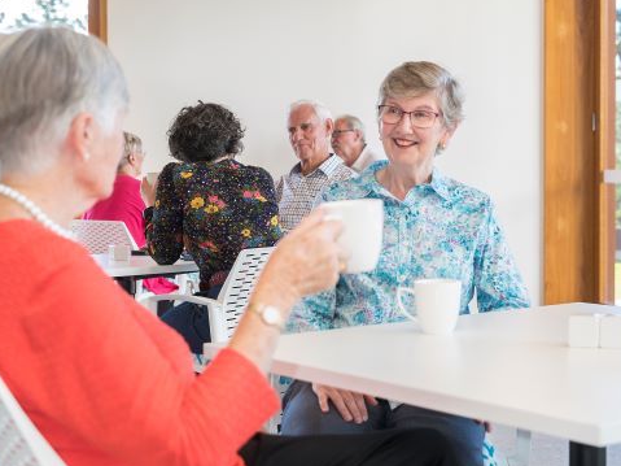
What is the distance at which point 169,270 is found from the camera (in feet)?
13.4

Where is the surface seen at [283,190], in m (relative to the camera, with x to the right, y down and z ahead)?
(-0.14, -0.22, 5.68)

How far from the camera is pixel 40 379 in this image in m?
1.30

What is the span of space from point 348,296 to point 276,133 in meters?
4.32

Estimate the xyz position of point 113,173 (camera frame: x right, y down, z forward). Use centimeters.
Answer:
(-26, -8, 147)

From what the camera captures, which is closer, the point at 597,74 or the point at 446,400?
the point at 446,400

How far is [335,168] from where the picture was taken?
5675mm

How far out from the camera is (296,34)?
6626 mm

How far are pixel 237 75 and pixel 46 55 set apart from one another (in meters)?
5.37

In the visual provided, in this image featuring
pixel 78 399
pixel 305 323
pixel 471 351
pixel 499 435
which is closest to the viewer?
pixel 78 399

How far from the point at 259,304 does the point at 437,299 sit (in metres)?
0.65

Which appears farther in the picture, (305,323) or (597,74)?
(597,74)

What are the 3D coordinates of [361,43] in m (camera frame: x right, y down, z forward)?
(0.30, -1.12, 6.57)

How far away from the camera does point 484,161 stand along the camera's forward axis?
252 inches

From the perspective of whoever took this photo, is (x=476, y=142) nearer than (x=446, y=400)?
No

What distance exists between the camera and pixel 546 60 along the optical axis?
20.6 feet

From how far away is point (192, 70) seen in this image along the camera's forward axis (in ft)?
22.1

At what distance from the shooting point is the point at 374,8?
656cm

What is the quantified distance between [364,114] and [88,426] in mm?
5389

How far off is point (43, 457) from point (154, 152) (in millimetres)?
5530

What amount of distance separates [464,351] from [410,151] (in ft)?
2.68

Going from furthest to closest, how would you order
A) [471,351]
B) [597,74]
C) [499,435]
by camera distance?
[597,74] → [499,435] → [471,351]

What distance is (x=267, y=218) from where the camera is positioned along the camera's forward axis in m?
4.07
